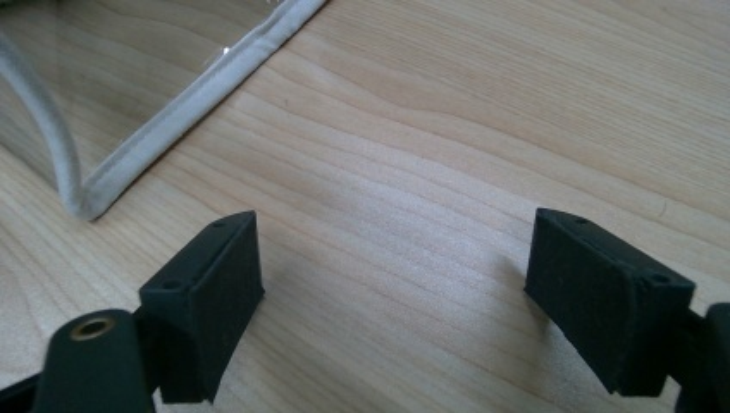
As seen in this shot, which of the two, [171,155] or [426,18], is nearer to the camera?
[171,155]

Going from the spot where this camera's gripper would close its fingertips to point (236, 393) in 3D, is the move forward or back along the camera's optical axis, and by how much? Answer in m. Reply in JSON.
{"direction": "back", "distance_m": 0.019}

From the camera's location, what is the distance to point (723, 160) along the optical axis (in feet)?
0.424

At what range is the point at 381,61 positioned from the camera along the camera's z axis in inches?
6.08

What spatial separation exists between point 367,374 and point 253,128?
92mm

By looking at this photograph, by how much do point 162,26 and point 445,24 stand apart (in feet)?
0.412

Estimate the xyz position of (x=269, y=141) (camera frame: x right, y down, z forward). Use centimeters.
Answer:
(-3.4, -2.3, 13.4)

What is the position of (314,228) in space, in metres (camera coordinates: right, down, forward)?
(-0.016, 0.007, 0.117)

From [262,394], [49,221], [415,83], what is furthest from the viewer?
[415,83]

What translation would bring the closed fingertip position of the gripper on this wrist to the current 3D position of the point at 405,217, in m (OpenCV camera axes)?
(0.004, -0.003, 0.006)

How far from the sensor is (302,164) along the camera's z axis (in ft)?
0.423

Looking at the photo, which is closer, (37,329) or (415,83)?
(37,329)

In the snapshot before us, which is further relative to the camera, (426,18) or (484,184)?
(426,18)

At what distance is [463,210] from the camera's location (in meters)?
0.120

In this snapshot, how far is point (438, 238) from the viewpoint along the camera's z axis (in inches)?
4.53

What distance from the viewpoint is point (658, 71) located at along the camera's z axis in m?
0.151

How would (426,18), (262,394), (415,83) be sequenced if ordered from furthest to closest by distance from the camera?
(426,18) → (415,83) → (262,394)

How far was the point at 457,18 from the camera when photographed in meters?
0.168

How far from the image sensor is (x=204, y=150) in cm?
13.2

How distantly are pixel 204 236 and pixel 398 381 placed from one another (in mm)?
60

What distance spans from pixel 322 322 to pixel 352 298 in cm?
1.0

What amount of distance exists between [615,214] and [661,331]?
6.8 cm

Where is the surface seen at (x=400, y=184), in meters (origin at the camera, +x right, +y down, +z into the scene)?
(0.012, -0.007, 0.125)

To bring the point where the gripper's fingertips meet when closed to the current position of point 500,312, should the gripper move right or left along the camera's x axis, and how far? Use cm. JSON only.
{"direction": "right", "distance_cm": 2.9}

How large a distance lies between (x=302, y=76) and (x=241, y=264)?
0.096 metres

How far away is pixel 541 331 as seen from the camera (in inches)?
3.99

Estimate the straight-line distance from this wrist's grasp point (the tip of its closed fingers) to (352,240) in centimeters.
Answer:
1.3
